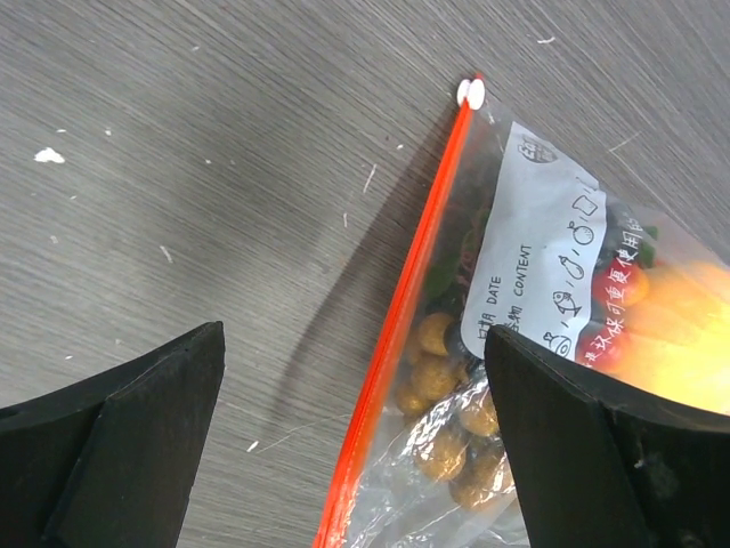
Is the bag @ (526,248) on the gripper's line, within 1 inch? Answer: No
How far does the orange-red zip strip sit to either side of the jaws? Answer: 0.2 inches left
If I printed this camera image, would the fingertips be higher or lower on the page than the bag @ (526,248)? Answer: Lower
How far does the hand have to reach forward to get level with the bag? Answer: 2.2 inches
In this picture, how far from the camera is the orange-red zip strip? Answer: 8.0 inches
